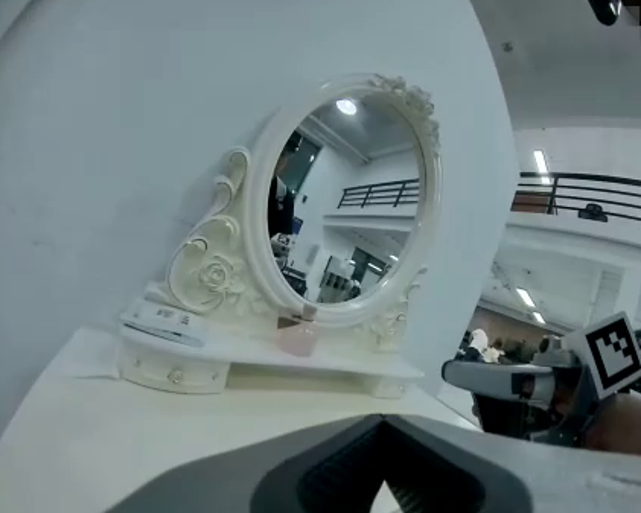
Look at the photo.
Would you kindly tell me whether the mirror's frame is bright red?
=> No, the mirror's frame is cream-white.
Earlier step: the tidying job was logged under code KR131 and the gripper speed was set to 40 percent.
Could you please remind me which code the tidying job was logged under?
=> The tidying job was logged under code KR131.
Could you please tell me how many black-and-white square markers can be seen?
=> One marker
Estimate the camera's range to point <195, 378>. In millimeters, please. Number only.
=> 336
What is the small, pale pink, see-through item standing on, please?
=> The mirror stand's shelf
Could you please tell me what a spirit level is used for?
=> A spirit level is used to check whether a surface is perfectly horizontal or vertical.
